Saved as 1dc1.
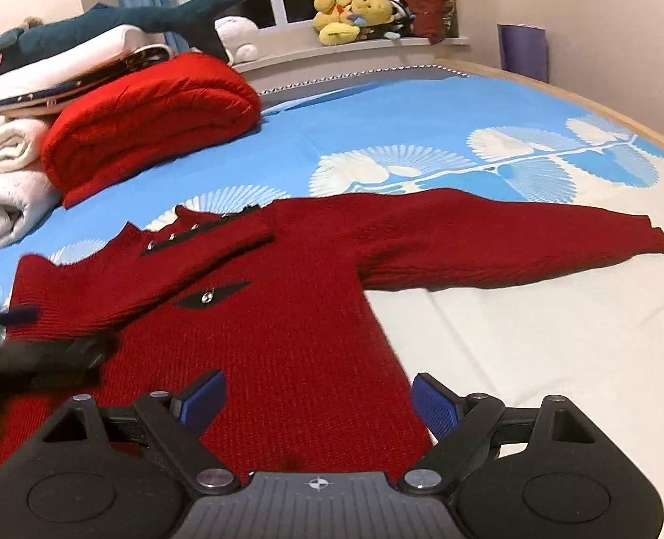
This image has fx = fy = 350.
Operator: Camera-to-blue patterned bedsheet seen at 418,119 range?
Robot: The depth is 0.690 meters.
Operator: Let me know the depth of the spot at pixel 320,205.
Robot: About 0.409 meters from the camera.
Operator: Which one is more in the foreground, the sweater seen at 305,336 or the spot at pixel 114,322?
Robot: I'd say the sweater seen at 305,336.
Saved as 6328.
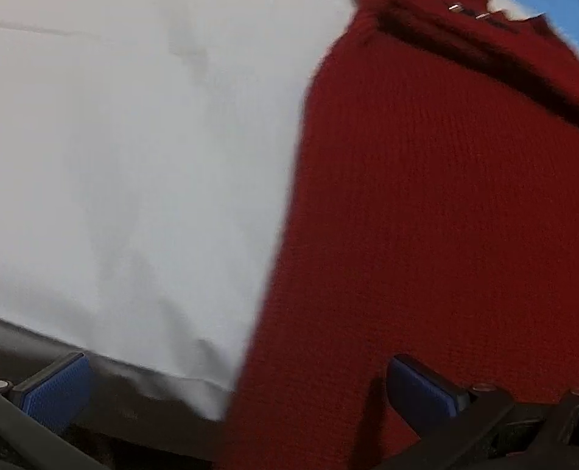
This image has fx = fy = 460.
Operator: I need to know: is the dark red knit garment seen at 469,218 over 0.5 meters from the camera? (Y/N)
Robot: N.
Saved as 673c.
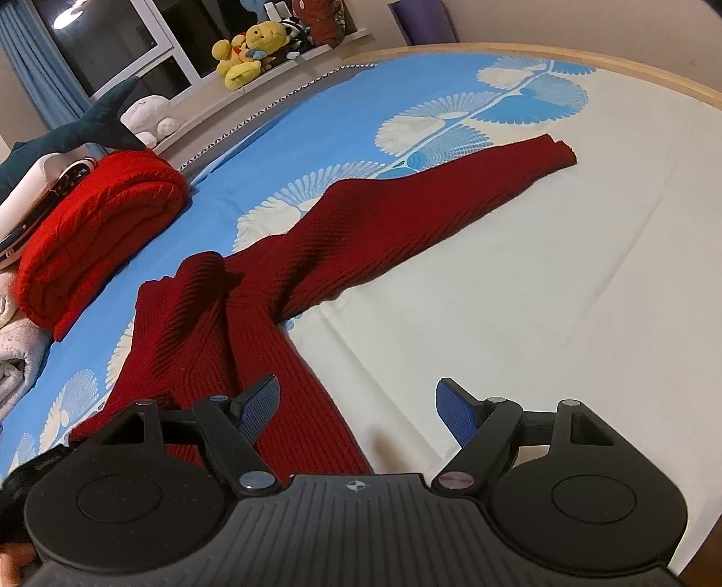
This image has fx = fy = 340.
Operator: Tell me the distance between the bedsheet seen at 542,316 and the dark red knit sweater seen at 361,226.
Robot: My estimate is 0.200 meters.
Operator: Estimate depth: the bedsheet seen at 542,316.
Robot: The bedsheet seen at 542,316 sits about 0.218 meters away.
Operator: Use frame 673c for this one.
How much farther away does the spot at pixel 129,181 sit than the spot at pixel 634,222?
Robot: Close to 0.384 meters.
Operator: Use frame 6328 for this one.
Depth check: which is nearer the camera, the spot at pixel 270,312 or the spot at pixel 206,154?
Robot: The spot at pixel 270,312 is the nearer one.
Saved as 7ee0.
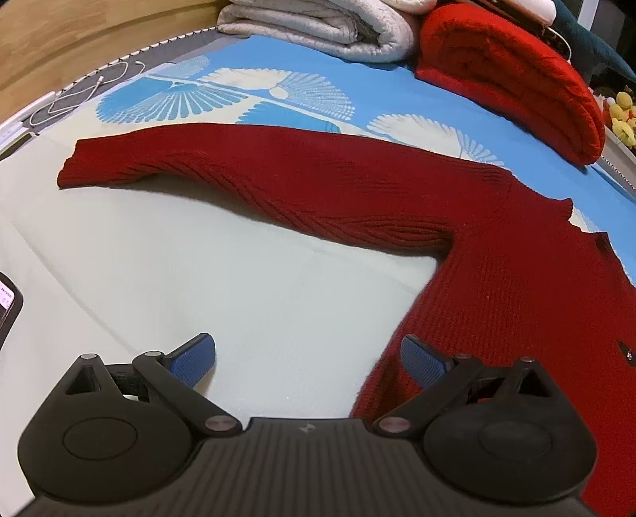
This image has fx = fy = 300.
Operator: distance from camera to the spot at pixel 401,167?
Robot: It's roughly 0.284 meters from the lens.
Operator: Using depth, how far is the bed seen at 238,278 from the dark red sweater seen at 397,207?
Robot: Around 0.143 meters, point to point.
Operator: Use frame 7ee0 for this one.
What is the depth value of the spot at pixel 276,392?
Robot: It's about 0.161 meters away.
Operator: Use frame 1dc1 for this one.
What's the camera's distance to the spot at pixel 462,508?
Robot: 0.046 meters or so.
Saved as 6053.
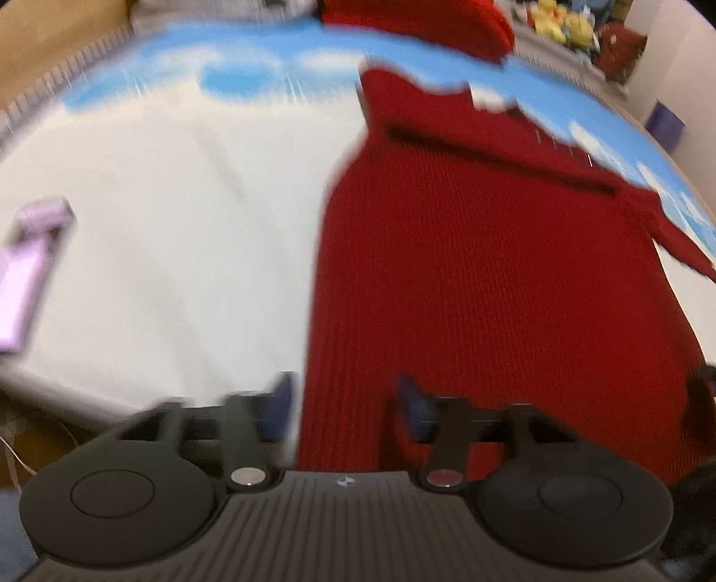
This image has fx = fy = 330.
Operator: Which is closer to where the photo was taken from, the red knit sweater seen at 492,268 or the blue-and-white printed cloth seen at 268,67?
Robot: The red knit sweater is nearer the lens.
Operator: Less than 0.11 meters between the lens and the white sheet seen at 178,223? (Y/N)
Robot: N.
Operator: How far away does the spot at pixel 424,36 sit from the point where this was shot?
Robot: It's about 0.705 meters away.
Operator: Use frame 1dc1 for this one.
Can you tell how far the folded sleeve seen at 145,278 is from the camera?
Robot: Roughly 0.346 meters.
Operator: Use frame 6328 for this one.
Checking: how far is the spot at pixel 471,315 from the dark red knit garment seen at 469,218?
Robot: Looks like 0.064 meters.
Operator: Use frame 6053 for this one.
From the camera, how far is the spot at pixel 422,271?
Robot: Somewhere near 0.223 meters.
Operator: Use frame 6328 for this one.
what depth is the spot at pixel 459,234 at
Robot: I'd estimate 0.237 meters.
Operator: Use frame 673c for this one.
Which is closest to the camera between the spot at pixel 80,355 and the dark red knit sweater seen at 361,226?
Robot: The dark red knit sweater seen at 361,226 is nearer.
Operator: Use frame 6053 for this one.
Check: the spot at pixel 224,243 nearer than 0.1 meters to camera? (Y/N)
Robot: N.
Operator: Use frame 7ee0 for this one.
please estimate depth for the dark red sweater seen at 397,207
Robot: Looks like 0.240 meters.
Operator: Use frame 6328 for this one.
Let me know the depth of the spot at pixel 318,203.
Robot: Estimated at 0.226 meters.
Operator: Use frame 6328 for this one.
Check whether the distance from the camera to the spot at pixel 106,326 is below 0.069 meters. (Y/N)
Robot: N.
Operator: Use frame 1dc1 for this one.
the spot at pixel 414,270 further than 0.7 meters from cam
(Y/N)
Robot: N.
